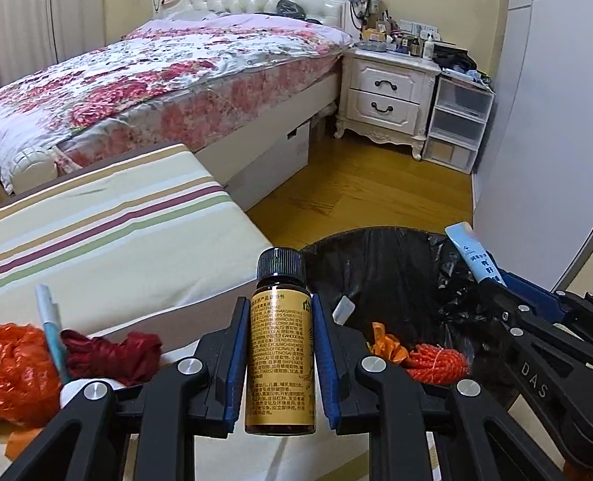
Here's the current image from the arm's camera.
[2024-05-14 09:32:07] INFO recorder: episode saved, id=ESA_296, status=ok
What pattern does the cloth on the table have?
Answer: It is cream-coloured with tan, dark red and green stripes.
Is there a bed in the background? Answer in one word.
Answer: Yes
In three-dimensional space, how far apart are the light-blue pen located at (52,335) and the floral cover located at (153,89)?
Answer: ~66.6 cm.
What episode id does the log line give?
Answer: ESA_296
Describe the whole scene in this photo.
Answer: A black gripper holds a small bottle over a table with a striped cloth, with crumpled red and orange items to the left and a black-lined bin to the right. Behind it is a bedroom with a bed, a pale nightstand and a wooden floor.
What's the front-to-back distance from the small amber bottle located at (280,348) to the floral cover located at (153,89), relative to the camera?
Answer: ~53.3 cm.
Which one is more in the foreground, the wooden floor located at (359,192) or the surface at (82,312)?
Answer: The surface at (82,312).
What is the distance between the camera and the white nightstand located at (389,94)?
Answer: ~152.6 cm.
